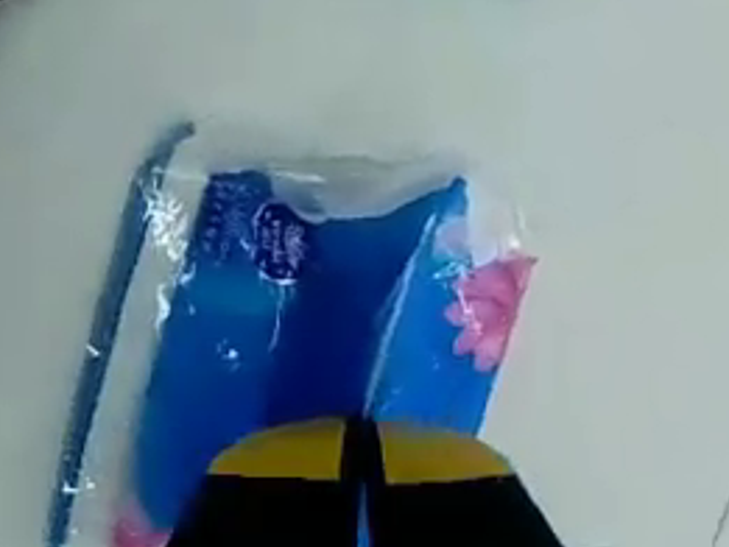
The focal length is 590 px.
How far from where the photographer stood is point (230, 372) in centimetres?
13.9

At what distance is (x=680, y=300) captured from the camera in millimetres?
221

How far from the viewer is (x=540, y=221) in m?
0.182

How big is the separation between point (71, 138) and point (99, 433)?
0.070 meters

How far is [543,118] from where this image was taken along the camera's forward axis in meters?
0.179

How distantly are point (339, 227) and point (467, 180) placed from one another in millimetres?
47

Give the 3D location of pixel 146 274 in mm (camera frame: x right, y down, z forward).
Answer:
(-50, 2, 131)

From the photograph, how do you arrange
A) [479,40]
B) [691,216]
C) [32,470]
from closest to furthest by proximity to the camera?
1. [32,470]
2. [479,40]
3. [691,216]

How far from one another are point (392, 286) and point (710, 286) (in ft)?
0.587

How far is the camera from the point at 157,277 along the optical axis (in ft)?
0.433

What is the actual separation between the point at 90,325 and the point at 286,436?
5.4 cm

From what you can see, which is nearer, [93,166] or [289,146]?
[93,166]

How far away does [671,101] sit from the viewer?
210mm

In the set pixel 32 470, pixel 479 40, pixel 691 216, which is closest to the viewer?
pixel 32 470

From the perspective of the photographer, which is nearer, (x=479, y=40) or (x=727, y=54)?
(x=479, y=40)

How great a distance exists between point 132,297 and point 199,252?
19 millimetres

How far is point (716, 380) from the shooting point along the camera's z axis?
0.242 m

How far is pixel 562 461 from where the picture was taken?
0.649 feet

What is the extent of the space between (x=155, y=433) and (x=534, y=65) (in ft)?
0.511

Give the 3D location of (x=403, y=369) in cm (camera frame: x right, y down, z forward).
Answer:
(0.8, 2.1, 12.7)

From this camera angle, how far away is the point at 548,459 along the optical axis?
0.195 m

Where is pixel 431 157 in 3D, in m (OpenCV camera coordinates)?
(0.019, -0.032, 0.162)

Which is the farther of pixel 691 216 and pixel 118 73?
pixel 691 216
